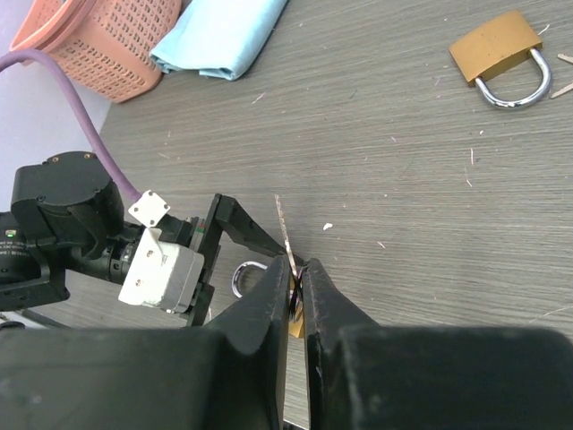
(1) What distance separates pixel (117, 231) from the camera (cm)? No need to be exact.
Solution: 31
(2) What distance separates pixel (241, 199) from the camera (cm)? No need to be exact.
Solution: 49
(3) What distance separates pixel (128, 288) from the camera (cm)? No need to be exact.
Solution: 26
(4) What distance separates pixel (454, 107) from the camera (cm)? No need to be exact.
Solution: 37
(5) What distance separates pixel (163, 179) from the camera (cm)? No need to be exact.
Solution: 61
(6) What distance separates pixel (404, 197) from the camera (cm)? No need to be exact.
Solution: 37
